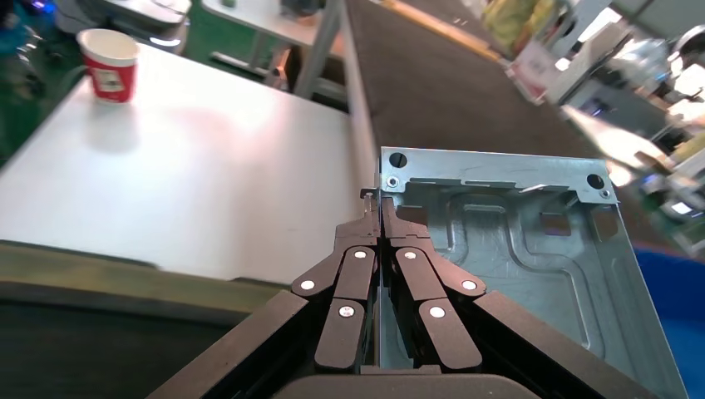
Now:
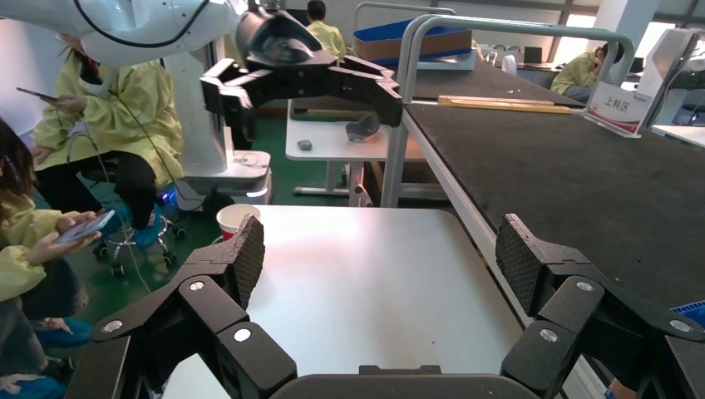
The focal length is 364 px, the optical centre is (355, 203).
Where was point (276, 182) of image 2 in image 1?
[193, 38]
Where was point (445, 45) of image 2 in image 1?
out of view
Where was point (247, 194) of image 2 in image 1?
[151, 38]
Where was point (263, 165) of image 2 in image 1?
[180, 11]
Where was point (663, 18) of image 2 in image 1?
[616, 9]
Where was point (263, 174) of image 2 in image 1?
[176, 21]
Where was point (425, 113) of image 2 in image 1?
[362, 6]
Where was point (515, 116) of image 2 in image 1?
[448, 45]
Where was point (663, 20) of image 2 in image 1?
[616, 10]
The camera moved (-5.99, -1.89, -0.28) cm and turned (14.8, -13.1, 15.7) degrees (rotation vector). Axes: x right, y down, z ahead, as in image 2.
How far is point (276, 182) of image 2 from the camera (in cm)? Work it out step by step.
Match in image 1: (193, 38)
Lens distortion: small
Corrected for the turn = (193, 38) rotated by (-14.8, 13.1, -15.7) degrees = (270, 180)
Parallax in x = 270 - 276 = -6 px, too small to triangulate
Estimated depth ≈ 273.9 cm
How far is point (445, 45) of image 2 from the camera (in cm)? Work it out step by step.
Match in image 1: out of view, so can't triangulate
Estimated depth ≈ 158.0 cm
